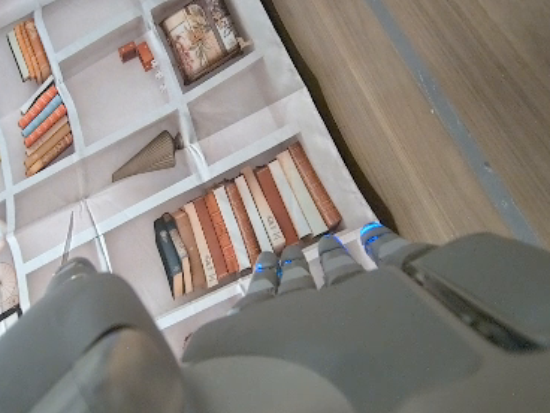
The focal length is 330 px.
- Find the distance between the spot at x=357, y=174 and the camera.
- 51 centimeters
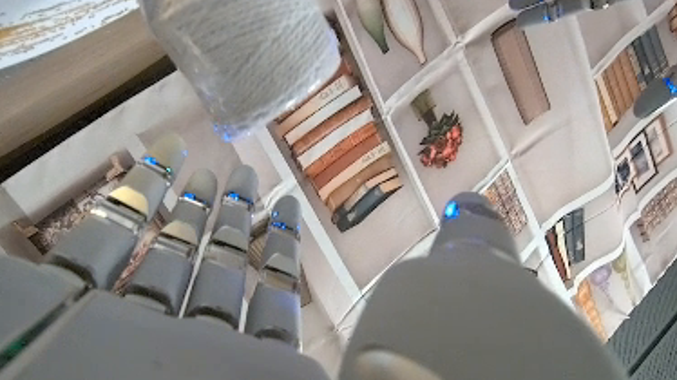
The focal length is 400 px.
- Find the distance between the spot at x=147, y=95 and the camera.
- 46 centimeters
